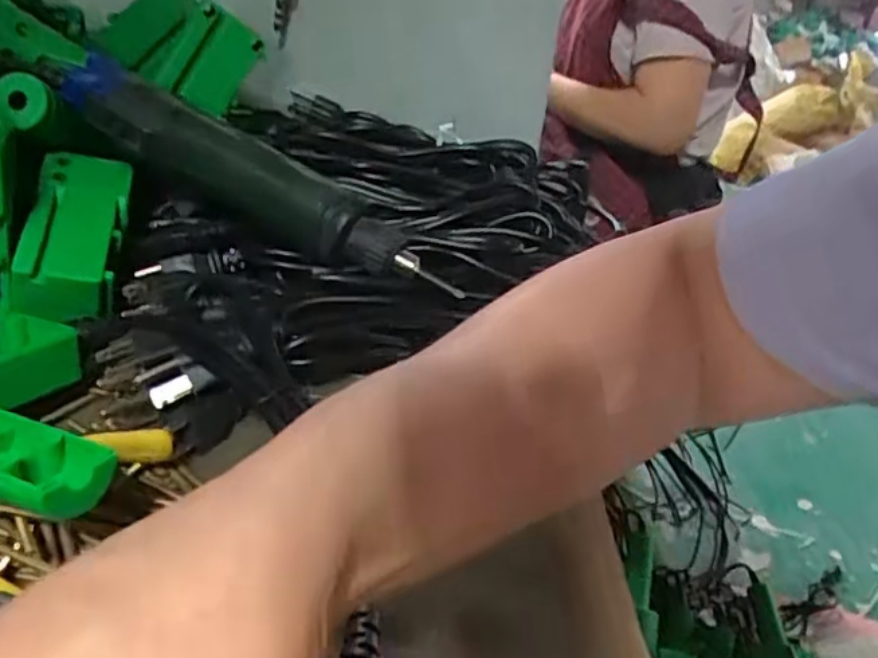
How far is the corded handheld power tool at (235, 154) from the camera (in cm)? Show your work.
Opposite edges: (64, 73), (420, 271)
Actual size across the line of sight ≈ 23.0 cm
Apparent size = √((420 - 64)² + (271 - 73)²) = 407 px
Focal length ≈ 780 px
Depth = focal length · actual size / apparent size = 780 · 23.0 / 407 = 44.1 cm
